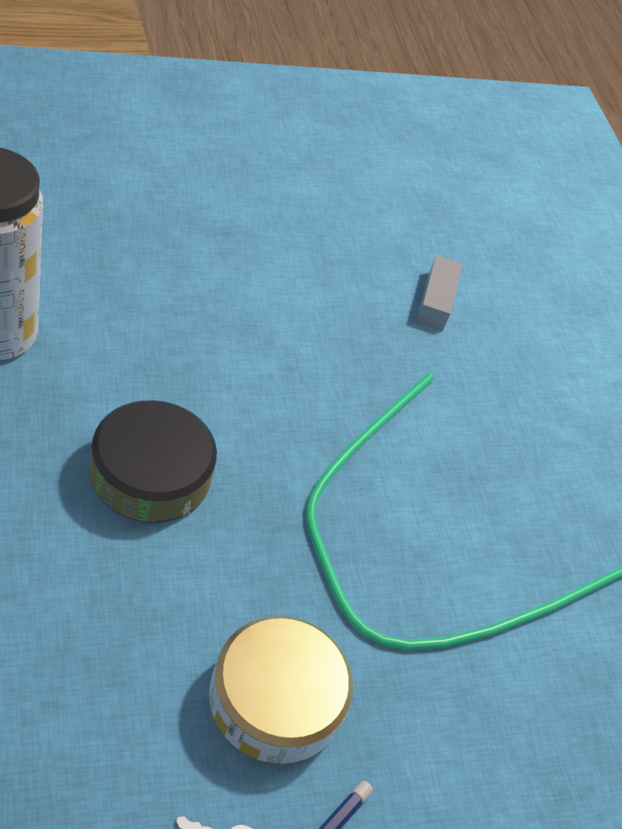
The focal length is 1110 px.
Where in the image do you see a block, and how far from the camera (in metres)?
(439, 293), 0.928 metres

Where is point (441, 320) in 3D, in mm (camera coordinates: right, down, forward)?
(109, -79, 923)

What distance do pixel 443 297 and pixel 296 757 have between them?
1.380ft

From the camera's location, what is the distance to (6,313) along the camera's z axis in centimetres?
76.9

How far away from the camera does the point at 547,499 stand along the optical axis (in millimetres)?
842

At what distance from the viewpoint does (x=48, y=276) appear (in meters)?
0.874

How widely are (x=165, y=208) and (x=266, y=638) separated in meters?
0.429

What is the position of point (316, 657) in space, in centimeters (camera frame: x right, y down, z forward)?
(0.3, 14.9, 67.8)

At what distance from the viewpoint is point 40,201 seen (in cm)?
73.4

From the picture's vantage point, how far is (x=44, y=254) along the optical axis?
0.888m

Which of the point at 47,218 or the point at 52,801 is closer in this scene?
the point at 52,801

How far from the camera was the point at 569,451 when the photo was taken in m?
0.878

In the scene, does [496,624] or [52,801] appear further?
[496,624]

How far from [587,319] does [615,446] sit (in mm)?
142

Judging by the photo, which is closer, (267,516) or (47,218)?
(267,516)

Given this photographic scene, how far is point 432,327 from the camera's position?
0.931 meters

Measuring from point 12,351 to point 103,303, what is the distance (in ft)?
0.308

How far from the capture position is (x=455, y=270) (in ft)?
3.117
